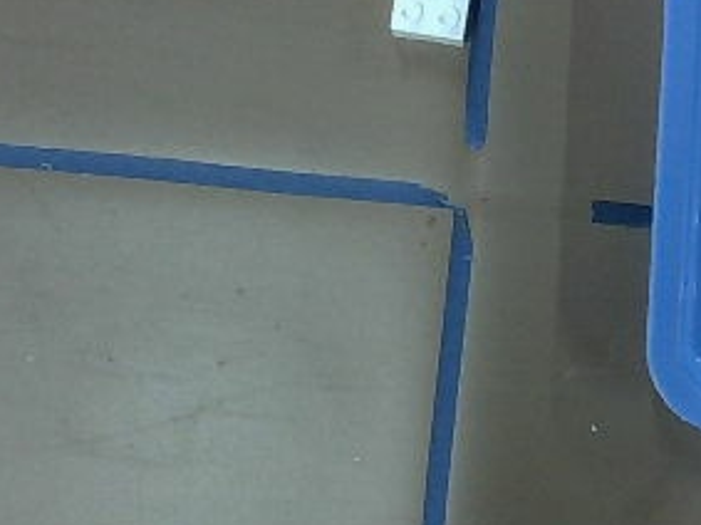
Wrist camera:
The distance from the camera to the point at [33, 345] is 53 cm.
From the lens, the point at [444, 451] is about 52 cm away.
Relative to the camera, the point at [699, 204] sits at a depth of 50 cm.
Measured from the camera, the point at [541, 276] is 51 cm away.
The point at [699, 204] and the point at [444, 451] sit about 16 cm from each other.
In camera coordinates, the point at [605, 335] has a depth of 51 cm.
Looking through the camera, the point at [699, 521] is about 51 cm away.
